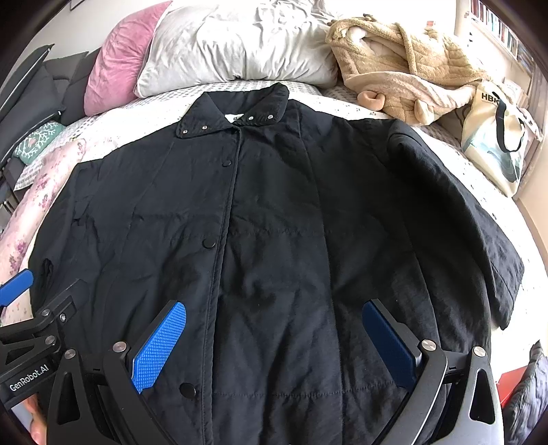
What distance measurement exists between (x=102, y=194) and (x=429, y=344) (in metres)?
0.46

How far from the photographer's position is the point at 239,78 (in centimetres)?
58.9

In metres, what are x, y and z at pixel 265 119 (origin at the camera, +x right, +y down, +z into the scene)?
(-0.019, -0.239, 0.374)

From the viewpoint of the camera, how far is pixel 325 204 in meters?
0.28

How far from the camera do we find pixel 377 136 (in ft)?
1.06

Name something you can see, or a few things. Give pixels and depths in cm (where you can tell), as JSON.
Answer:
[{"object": "jacket", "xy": [274, 240], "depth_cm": 24.6}, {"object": "tote bag", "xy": [497, 144]}, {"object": "beige fleece garment", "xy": [404, 68]}]

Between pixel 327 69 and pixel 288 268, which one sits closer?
pixel 288 268

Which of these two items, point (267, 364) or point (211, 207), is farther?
point (211, 207)

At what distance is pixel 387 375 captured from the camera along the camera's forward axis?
146 mm

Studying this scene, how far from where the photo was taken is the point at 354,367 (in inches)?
6.22

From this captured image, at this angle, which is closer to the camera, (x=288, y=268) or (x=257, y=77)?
(x=288, y=268)

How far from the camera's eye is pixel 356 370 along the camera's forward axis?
0.15 m

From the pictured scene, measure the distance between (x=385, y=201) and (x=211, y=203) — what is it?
9.60 inches

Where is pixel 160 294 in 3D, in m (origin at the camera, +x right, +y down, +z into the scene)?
(-0.127, 0.062, 0.205)

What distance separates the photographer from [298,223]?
0.852ft

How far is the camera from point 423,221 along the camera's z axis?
221mm

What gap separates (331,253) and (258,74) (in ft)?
2.27

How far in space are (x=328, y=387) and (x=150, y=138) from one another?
1.782 ft
